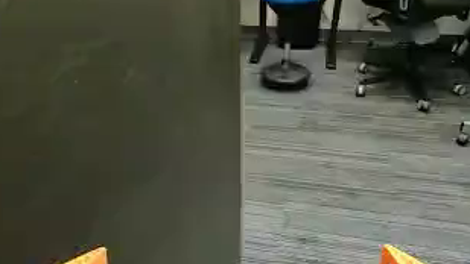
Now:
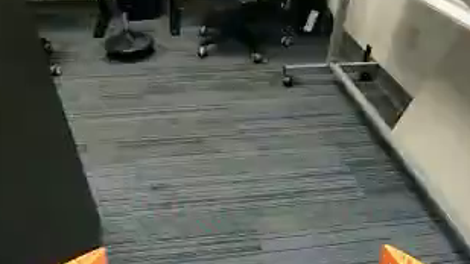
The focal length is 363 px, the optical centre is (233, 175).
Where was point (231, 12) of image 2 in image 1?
[399, 51]
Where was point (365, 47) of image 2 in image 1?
out of view
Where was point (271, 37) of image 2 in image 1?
[442, 83]
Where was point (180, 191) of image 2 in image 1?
[330, 251]
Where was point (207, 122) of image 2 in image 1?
[364, 172]
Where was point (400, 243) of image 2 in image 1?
out of view
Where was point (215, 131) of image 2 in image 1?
[372, 185]
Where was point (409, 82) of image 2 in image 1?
out of view
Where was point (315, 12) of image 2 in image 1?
out of view
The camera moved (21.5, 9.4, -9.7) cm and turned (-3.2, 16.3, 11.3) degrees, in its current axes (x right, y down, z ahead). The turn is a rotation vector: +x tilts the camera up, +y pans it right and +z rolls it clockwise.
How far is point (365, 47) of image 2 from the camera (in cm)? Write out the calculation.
In image 1: out of view, so can't triangulate
Estimated depth ≈ 225.2 cm
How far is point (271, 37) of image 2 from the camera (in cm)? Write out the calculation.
In image 1: (442, 83)
Lens distortion: small
With the camera's turn undone = (442, 83) rotated by (3.2, -16.3, -11.3) degrees = (303, 45)
Disparity in x = 303 − 271 = 32 px
Pixels from centre = 303 − 233 = 70 px
Depth = (focal length × move right − pixels from centre × move ahead) / disparity = (363 × 21.5 − 70 × (-9.7)) / 32 = (7804.5 − (-679)) / 32 = 8483.5 / 32 = 265.1 cm
